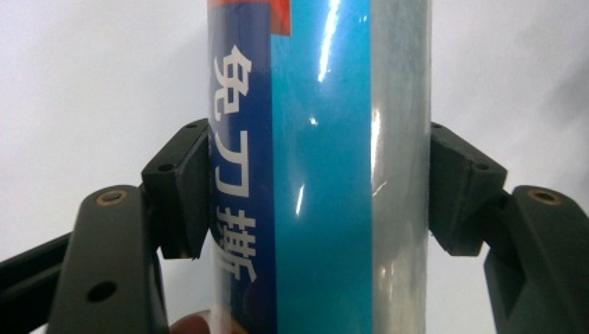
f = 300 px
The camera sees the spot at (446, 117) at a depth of 22.0 cm.
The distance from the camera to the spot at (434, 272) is 21.2 cm.
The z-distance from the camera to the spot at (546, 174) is 23.7 cm.
